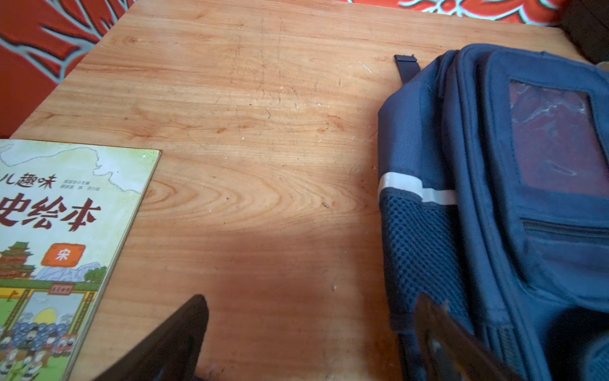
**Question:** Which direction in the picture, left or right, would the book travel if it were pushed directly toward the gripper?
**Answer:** right

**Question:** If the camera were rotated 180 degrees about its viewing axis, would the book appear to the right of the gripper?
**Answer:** yes

